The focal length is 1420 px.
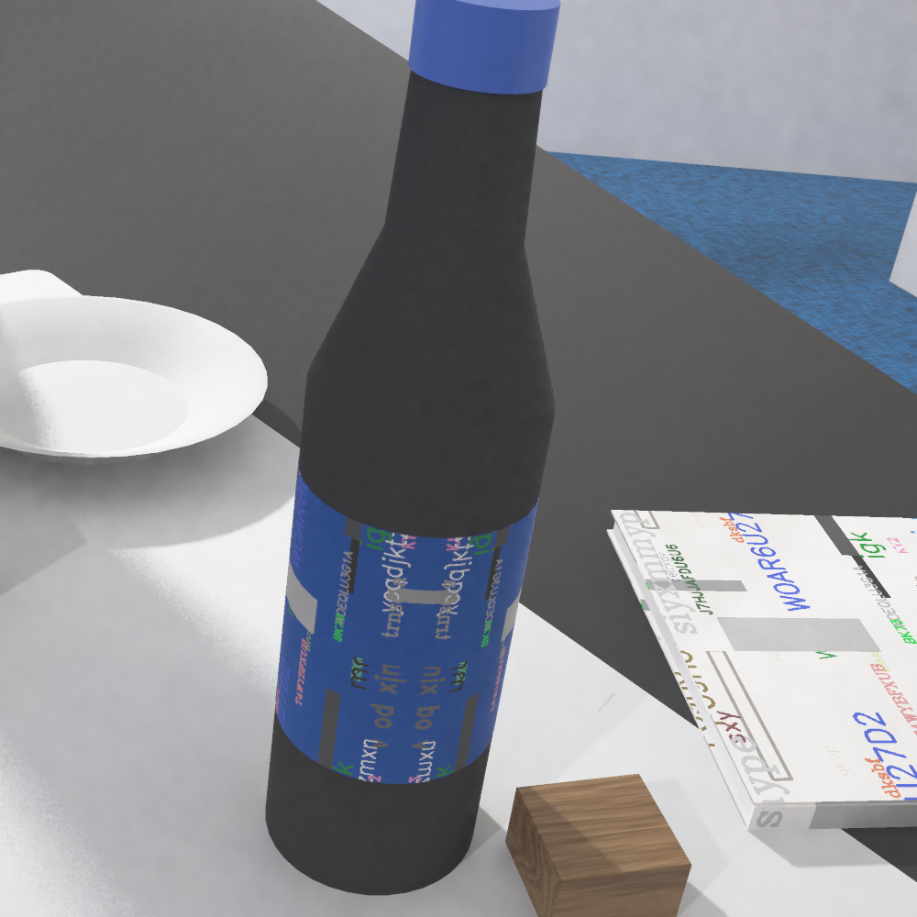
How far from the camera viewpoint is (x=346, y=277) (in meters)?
0.75

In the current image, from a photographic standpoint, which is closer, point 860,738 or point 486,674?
point 486,674

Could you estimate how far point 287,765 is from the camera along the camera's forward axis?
375 millimetres

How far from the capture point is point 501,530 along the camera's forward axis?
33.2 centimetres

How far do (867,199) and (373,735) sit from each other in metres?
3.35

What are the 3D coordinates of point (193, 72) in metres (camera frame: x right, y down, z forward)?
(-0.197, -0.285, 1.048)

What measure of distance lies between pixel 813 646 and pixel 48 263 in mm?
429

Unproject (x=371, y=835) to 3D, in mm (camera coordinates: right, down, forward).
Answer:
(-23, 99, 370)

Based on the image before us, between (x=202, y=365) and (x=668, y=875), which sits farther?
(x=202, y=365)

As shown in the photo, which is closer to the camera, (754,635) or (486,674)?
(486,674)

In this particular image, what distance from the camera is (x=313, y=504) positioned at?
1.100 feet

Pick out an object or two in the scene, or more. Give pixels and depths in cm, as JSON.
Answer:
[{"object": "plate", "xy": [117, 379], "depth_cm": 60.7}, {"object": "block", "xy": [596, 849], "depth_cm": 37.7}]

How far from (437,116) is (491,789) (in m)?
0.21

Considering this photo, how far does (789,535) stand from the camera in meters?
0.56

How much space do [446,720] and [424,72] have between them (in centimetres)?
15.8

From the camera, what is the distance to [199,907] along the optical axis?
369 millimetres

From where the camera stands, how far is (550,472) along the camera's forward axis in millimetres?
597

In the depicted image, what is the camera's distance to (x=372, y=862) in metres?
0.37
